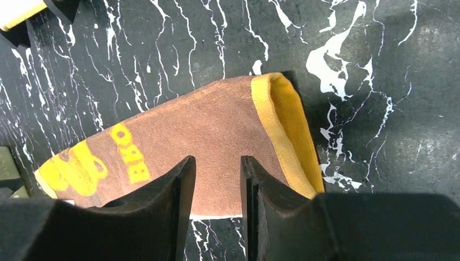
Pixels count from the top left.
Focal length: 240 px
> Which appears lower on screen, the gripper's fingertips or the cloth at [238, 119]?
The gripper's fingertips
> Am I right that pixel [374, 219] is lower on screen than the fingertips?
Yes
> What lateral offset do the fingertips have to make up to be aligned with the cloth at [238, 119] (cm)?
Right by 1.6 centimeters
